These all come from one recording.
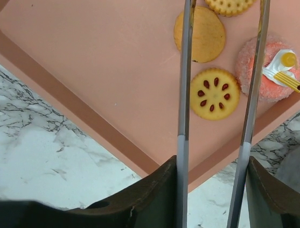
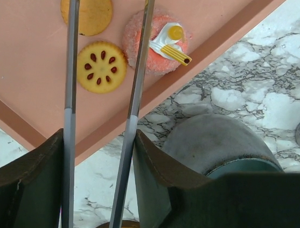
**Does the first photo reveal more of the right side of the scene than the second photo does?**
No

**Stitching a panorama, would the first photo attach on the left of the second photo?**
Yes

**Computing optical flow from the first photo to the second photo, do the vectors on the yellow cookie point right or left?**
Left

